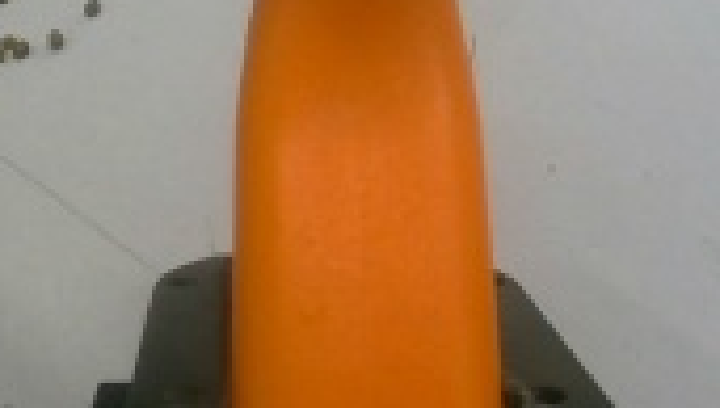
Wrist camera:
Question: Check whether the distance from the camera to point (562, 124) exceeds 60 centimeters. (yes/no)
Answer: No.

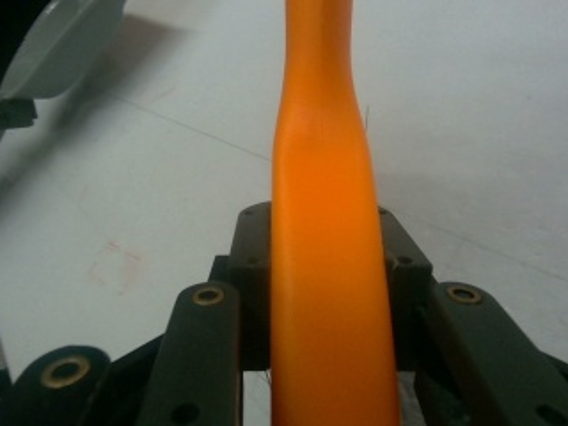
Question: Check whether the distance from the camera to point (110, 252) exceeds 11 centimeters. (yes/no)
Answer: Yes.

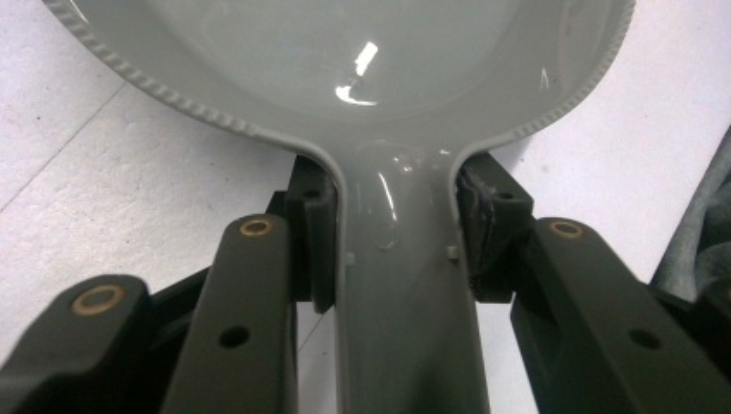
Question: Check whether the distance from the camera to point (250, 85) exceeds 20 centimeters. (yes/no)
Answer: No.

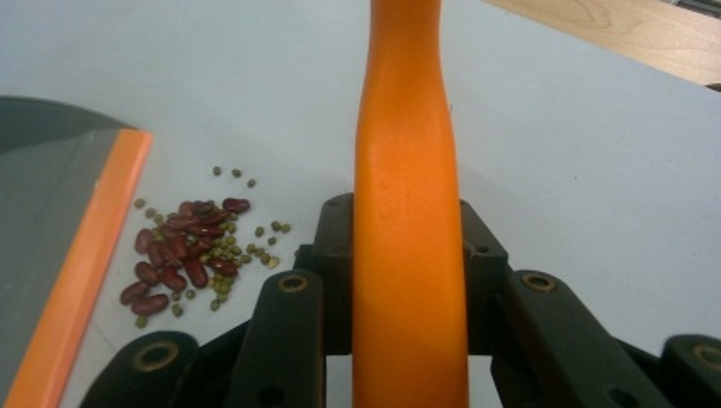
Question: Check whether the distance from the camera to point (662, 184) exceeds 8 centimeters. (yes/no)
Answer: Yes.

